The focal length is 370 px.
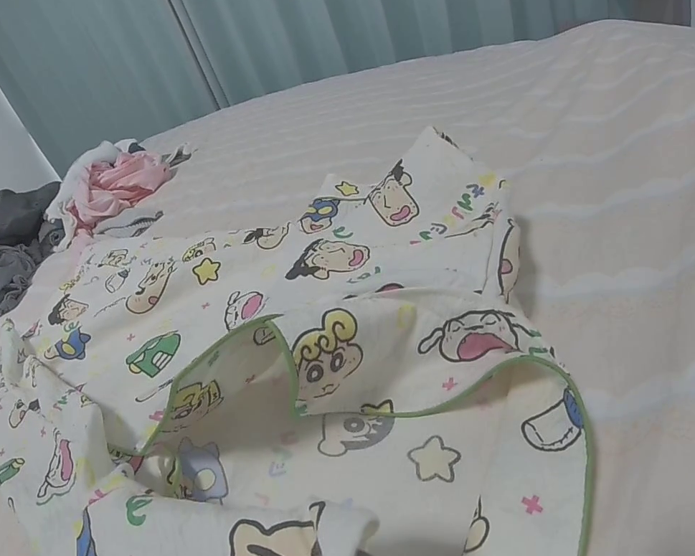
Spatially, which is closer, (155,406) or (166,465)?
(166,465)

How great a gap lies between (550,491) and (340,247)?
20.7 centimetres

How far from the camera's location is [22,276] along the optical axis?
1.889 feet

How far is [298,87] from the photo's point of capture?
1189 mm

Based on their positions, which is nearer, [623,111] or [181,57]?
[623,111]

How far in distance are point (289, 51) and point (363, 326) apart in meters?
1.57

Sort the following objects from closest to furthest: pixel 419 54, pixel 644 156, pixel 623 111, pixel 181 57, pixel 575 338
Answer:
pixel 575 338, pixel 644 156, pixel 623 111, pixel 419 54, pixel 181 57

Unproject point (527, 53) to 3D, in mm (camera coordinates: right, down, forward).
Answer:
(325, -422, 617)

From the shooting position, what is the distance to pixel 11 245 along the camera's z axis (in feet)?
2.04

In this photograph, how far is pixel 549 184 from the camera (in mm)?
277

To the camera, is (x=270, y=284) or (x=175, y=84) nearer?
(x=270, y=284)

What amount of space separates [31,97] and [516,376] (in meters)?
2.92

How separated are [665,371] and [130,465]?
0.27 meters

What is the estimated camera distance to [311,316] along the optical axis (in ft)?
0.53

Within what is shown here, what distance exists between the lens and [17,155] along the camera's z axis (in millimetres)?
1994

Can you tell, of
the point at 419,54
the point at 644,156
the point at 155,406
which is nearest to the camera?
the point at 155,406

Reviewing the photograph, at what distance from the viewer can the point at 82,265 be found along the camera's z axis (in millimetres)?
455

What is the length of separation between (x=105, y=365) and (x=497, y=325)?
0.987 ft

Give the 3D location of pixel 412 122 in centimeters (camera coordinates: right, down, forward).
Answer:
(9.3, -22.5, 53.0)

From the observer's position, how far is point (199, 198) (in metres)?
0.54

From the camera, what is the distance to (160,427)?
0.15m

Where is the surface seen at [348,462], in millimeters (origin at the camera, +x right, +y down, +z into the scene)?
(1, 86, 160)

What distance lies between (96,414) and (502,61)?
2.824 ft
